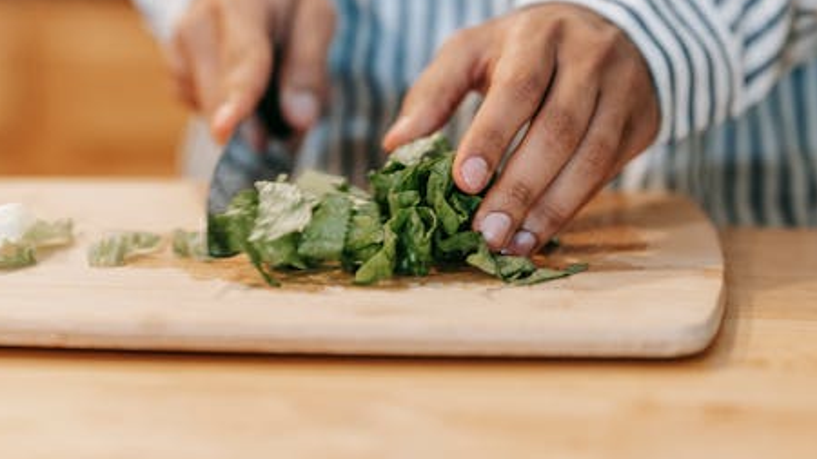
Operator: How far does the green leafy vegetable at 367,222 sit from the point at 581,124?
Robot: Just about 11.8 centimeters.
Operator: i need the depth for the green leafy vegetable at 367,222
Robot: 103.6 centimeters.
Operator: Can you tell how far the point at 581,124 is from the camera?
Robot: About 107.6 centimeters.
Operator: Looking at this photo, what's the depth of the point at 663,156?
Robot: Its depth is about 130.3 centimeters.
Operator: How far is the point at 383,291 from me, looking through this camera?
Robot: It's roughly 101.0 centimeters from the lens.
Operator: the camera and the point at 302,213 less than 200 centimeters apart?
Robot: Yes.
